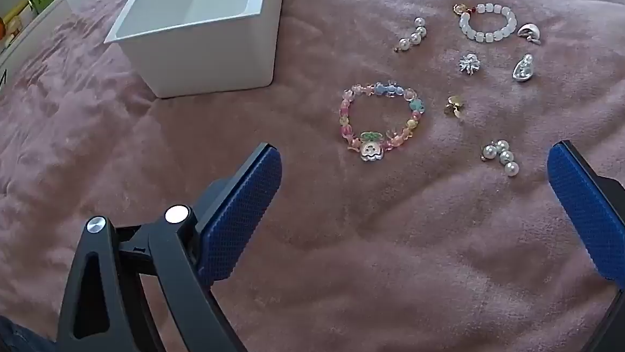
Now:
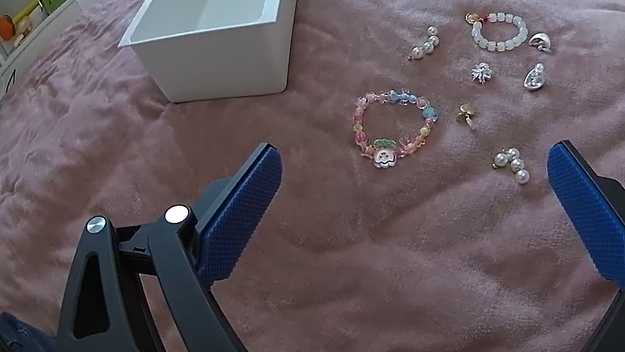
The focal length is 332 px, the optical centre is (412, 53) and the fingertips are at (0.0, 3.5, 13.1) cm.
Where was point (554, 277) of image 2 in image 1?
[545, 273]
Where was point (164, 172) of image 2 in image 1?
[153, 170]
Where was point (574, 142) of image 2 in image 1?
[569, 138]
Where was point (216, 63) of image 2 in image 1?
[202, 57]
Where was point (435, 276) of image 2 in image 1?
[423, 273]
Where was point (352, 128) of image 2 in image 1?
[338, 121]
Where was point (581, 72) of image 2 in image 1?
[570, 64]
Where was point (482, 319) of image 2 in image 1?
[472, 315]
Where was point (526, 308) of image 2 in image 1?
[516, 303]
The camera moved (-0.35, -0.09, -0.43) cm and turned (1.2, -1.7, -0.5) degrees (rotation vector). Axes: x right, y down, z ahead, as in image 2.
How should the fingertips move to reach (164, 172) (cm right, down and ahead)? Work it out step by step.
Match in image 1: (153, 170)
Lens distortion: too large to triangulate
Depth by eye: about 23.4 cm
Right of the camera: about -23.5 cm
Down from the camera: about 11.3 cm
From the fingertips = (right, down, depth) - fingertips = (-23.5, 11.3, 23.4) - (0.0, 3.5, 13.1) = (-23.5, 7.8, 10.3) cm
Would the fingertips close on that exact spot? no
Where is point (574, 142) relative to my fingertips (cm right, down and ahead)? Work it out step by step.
Match in image 1: (569, 138)
Lens distortion: too large to triangulate
Depth by eye: about 25.9 cm
Right of the camera: about 14.2 cm
Down from the camera: about 7.9 cm
From the fingertips = (right, down, depth) - fingertips = (14.2, 7.9, 25.9) - (0.0, 3.5, 13.1) = (14.2, 4.4, 12.8) cm
Would the fingertips close on that exact spot? no
